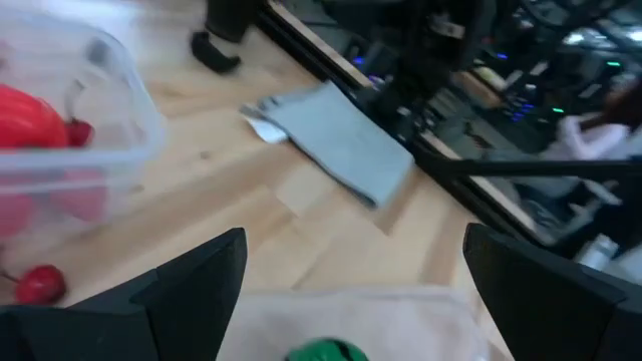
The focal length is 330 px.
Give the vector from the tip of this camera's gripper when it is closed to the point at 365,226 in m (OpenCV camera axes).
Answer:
(0.036, 0.029, 0.257)

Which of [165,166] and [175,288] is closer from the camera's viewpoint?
[175,288]

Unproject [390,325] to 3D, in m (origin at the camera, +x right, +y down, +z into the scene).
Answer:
(0.055, 0.118, 0.268)

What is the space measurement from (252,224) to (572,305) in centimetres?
24.7

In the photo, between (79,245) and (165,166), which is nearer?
(79,245)

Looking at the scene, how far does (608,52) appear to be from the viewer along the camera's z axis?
7.279 feet

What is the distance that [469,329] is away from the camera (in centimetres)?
31.1

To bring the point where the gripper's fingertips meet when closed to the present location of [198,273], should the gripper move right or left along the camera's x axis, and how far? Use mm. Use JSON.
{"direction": "left", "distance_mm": 39}

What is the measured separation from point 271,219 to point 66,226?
14.9cm

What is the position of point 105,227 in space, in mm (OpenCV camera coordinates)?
(-147, 29, 216)

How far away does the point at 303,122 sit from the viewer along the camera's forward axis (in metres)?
0.424

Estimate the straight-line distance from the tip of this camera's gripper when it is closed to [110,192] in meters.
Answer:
0.152

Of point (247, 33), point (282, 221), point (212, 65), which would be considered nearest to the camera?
point (282, 221)

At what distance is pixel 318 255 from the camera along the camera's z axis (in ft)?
0.982

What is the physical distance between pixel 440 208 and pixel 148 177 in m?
0.397

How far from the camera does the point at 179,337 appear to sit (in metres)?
0.068

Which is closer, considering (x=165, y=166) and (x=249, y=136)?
(x=165, y=166)

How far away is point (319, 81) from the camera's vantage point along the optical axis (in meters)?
0.576

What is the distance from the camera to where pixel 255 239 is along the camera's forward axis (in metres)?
0.274

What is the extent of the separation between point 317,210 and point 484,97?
61.64 inches

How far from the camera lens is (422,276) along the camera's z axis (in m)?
0.361

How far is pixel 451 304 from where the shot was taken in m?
0.316

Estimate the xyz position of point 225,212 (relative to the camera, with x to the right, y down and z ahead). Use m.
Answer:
(-0.085, 0.024, 0.277)

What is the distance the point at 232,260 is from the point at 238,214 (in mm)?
196

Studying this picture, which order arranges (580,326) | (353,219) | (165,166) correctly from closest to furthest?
1. (580,326)
2. (165,166)
3. (353,219)

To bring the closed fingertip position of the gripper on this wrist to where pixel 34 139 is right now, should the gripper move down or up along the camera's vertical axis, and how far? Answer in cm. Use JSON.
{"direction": "up", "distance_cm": 4.4}

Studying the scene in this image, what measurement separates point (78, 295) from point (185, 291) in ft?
0.532
